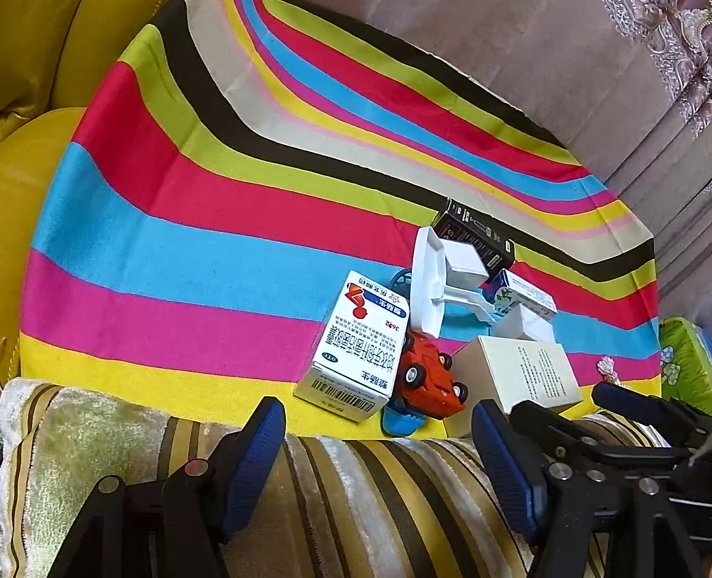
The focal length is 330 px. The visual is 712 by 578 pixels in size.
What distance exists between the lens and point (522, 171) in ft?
2.122

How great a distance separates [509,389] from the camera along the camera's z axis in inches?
6.42

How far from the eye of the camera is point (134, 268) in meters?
0.168

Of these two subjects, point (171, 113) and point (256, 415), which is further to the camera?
point (171, 113)

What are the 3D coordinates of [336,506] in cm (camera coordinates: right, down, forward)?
(-0.8, 7.3, 9.4)

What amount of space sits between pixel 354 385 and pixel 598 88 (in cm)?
82.5

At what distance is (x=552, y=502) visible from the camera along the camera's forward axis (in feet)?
0.188

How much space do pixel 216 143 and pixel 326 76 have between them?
301 millimetres

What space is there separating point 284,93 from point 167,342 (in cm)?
35.8

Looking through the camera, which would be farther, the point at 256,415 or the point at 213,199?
the point at 213,199

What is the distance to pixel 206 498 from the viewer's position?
0.063 meters

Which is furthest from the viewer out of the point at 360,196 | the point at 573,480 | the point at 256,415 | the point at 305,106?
the point at 305,106

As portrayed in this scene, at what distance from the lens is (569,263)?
492mm

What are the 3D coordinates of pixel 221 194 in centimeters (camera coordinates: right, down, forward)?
(-10.5, -7.5, 23.7)

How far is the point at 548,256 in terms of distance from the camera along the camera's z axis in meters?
0.454

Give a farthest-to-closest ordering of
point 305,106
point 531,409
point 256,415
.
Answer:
point 305,106, point 531,409, point 256,415

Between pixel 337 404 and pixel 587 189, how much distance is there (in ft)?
2.556

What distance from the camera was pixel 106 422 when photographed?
0.086 m

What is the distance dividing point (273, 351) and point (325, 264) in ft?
0.271

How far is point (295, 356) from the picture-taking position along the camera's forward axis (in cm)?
18.3

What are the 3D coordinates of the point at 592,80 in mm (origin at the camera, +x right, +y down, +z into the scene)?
(510, -484, 487)

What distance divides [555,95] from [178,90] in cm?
72.3

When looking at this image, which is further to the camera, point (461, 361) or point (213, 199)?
point (213, 199)
